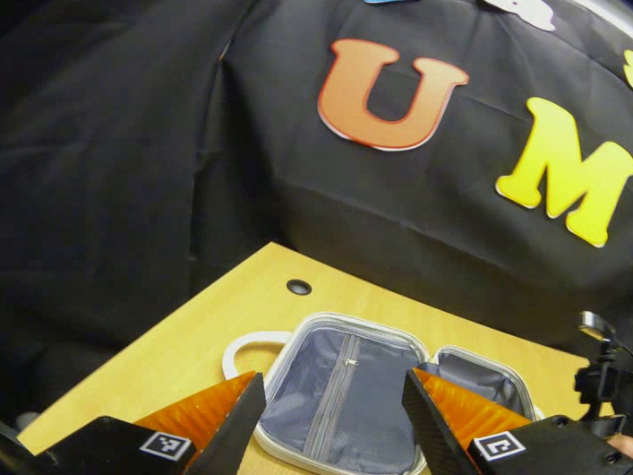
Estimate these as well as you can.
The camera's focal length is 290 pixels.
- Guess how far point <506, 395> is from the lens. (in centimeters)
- The depth is 33.5 cm.
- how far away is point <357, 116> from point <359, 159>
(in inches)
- Roughly 4.3 in in a straight line.
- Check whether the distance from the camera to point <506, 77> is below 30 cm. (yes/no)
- No.
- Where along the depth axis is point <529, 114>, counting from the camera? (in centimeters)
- Somewhere near 43.8 cm.
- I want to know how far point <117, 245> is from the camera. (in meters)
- That's 0.550 m.
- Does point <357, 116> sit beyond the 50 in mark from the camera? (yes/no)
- No.
